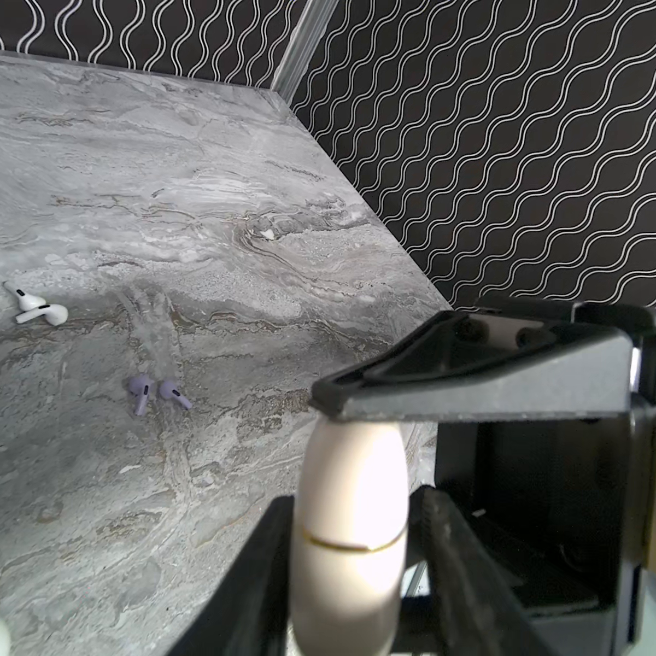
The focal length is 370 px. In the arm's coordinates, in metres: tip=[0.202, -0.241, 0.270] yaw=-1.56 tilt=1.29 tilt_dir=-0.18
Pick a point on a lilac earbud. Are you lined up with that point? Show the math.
Lilac earbud: at (169, 390)
Spot straight below the gripper: (144, 627)
Gap right in the image ≈ -0.039 m (measured in the arm's xy plane; from this camera angle, the point appears right of the landing spot)
Gap up in the image ≈ 0.154 m
Image right, in the arm's axes = (cos(yaw), sin(yaw)) = (cos(-1.56), sin(-1.56)) = (0.011, -1.000)
Image up, in the arm's axes = (-sin(yaw), cos(yaw)) = (1.000, 0.011)
Move = gap right × image right + gap up × image up = -0.039 × (0.011, -1.000) + 0.154 × (1.000, 0.011) = (0.154, 0.041) m
Goal = tip + move = (0.202, -0.241) + (0.154, 0.041) = (0.356, -0.200) m
Distance to move = √(0.154² + 0.041²) = 0.159 m
Lined up (within 0.02 m)? 0.159 ≥ 0.02, so no
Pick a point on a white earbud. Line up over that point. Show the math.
White earbud: at (52, 312)
Spot straight below the gripper: (144, 627)
Gap right in the image ≈ -0.146 m
Gap up in the image ≈ 0.187 m
Image right, in the arm's axes = (cos(yaw), sin(yaw)) = (cos(-1.56), sin(-1.56)) = (0.011, -1.000)
Image up, in the arm's axes = (-sin(yaw), cos(yaw)) = (1.000, 0.011)
Move = gap right × image right + gap up × image up = -0.146 × (0.011, -1.000) + 0.187 × (1.000, 0.011) = (0.185, 0.148) m
Goal = tip + move = (0.202, -0.241) + (0.185, 0.148) = (0.387, -0.093) m
Distance to move = √(0.185² + 0.148²) = 0.237 m
Lined up before the move (within 0.02 m)? 0.237 ≥ 0.02, so no
